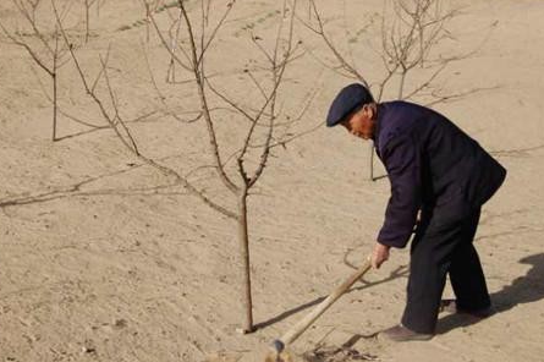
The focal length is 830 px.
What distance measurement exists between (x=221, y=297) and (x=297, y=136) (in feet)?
8.89

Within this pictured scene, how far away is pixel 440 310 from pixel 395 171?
1.10m

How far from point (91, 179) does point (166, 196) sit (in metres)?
0.60

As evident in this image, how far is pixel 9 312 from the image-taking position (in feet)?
12.6

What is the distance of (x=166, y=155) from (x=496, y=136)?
3.38 metres

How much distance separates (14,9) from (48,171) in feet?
26.6

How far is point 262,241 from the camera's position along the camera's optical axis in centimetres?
513

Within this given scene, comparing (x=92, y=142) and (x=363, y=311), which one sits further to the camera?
(x=92, y=142)

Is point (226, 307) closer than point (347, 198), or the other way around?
point (226, 307)

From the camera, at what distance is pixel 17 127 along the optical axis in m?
6.95

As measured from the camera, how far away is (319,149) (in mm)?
7304

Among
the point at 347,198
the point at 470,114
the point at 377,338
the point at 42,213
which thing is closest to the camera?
the point at 377,338

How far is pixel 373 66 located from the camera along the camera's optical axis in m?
11.3

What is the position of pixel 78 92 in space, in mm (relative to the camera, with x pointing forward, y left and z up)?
(8305, 1944, 892)

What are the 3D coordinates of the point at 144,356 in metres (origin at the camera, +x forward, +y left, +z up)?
(3.59, 0.56, -0.77)

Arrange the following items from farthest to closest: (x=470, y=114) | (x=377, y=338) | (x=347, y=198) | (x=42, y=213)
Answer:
(x=470, y=114) → (x=347, y=198) → (x=42, y=213) → (x=377, y=338)

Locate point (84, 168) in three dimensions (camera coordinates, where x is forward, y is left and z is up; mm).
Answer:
(6136, 1393, 96)

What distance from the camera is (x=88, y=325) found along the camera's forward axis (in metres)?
3.81

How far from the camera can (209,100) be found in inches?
345

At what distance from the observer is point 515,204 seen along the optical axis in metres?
6.10

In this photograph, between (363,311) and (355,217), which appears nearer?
(363,311)

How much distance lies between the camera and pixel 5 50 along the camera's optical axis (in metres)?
9.86

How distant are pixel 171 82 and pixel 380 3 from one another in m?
8.30
